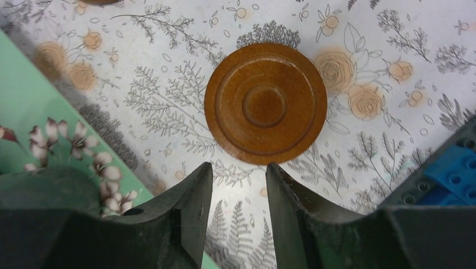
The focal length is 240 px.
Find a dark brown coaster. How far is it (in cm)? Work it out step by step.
Position in the image: (266, 98)
Edge pixels: (205, 111), (326, 96)
Size in pixels = √((326 − 205)² + (111 − 96)²) = 122 px
True size ≈ 10.9 cm
Distance from the camera = focal length × true size / size in pixels = 240 × 10.9 / 122 = 21.4 cm
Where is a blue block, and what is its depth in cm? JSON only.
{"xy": [452, 170], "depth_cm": 18.3}
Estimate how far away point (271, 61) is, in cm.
21.2
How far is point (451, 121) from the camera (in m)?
0.206
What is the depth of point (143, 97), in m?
0.245
